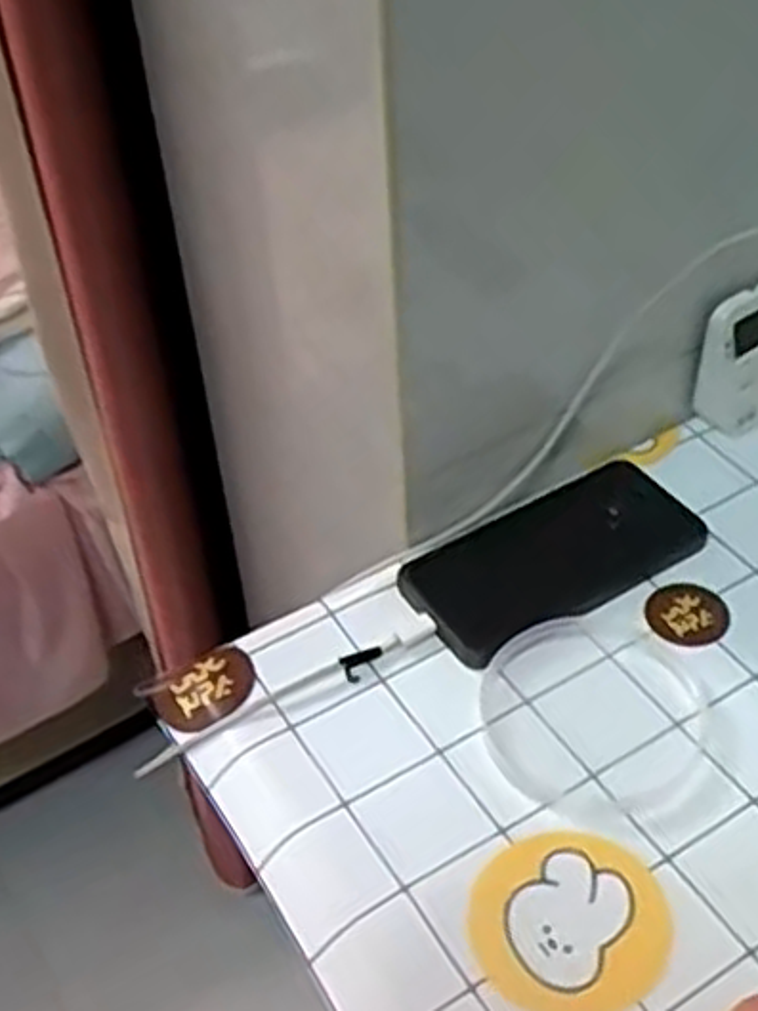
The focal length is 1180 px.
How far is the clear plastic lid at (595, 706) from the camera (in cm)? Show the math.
Edges: (480, 717), (710, 717)
True span ≈ 10.5 cm
Span in pixels = 710 − 480 = 230 px
Depth = focal length × true span / span in pixels = 1180 × 10.5 / 230 = 53.9 cm
